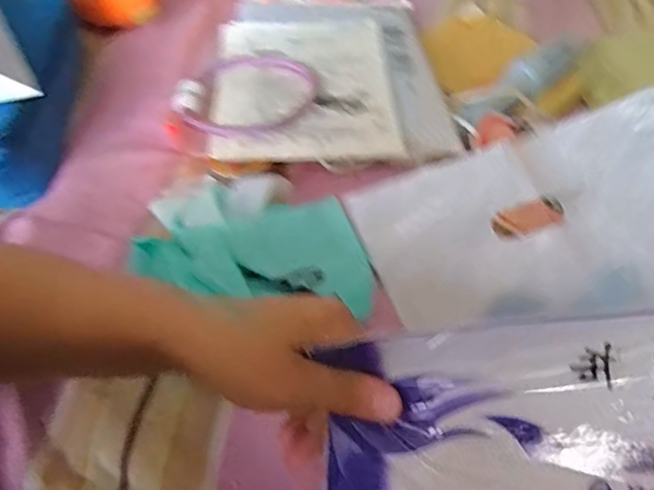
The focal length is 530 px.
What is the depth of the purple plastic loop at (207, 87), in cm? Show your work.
Edges: (170, 103), (322, 88)
Physical size: about 15.6 cm
Size in pixels = sqrt((322 - 170)^2 + (103 - 88)^2) = 153 px
Distance from the camera = focal length * physical size / size in pixels = 530 * 15.6 / 153 = 54.0 cm
